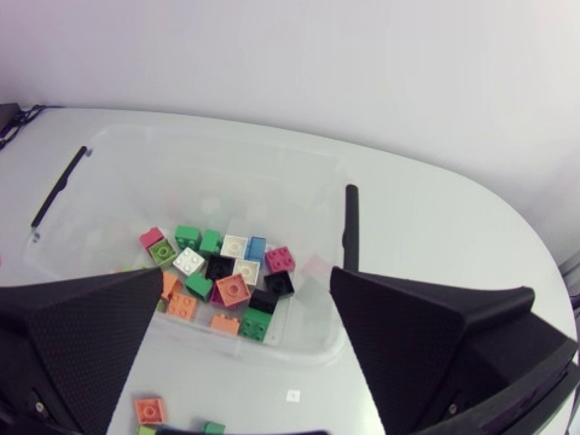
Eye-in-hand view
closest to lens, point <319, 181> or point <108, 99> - Point <319, 181>
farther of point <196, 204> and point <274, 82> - Point <274, 82>
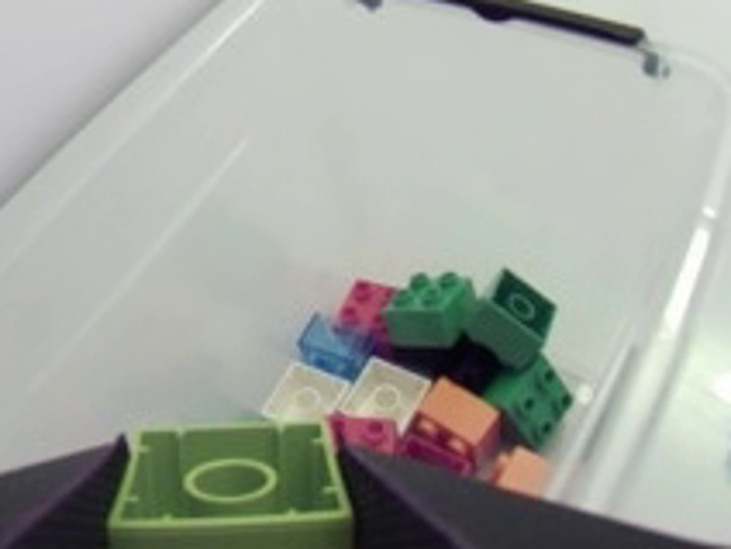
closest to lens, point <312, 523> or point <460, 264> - Point <312, 523>
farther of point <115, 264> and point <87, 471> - Point <115, 264>
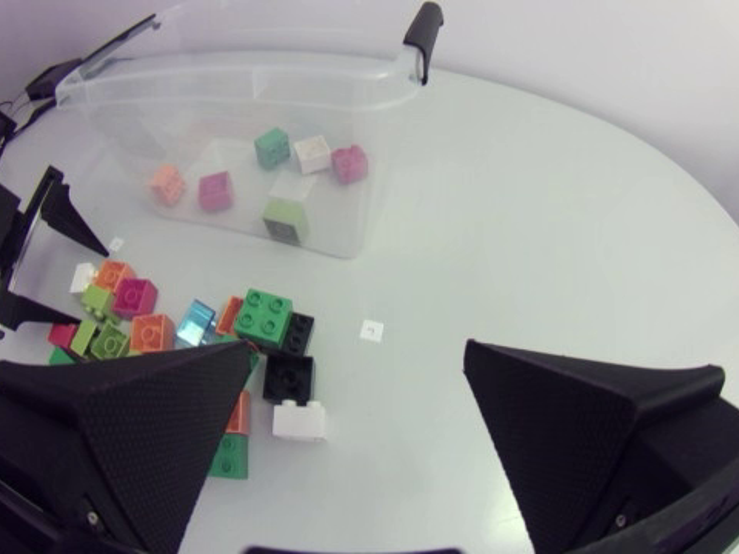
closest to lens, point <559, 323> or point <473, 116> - Point <559, 323>
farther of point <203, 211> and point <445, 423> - Point <203, 211>
